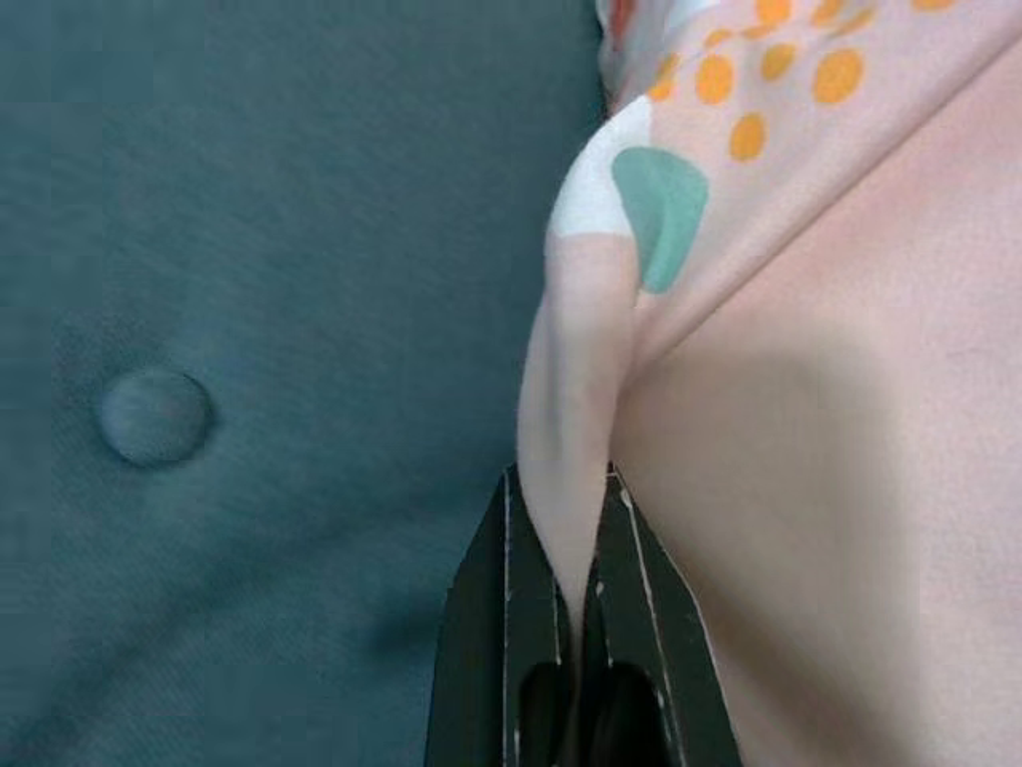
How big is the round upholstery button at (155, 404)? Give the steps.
Real span ~ 2.1 cm
Endpoints: (150, 366), (164, 464)
Span in pixels = sqrt((164 - 150)**2 + (464 - 366)**2) = 99 px
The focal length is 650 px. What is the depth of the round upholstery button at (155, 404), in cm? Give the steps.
Distance = focal length * real span / span in pixels = 650 * 2.1 / 99 = 13.8 cm
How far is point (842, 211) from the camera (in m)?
0.101
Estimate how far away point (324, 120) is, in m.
0.169
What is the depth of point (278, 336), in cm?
15.2
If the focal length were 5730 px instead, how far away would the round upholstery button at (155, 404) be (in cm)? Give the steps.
Distance = focal length * real span / span in pixels = 5730 * 2.1 / 99 = 121.5 cm
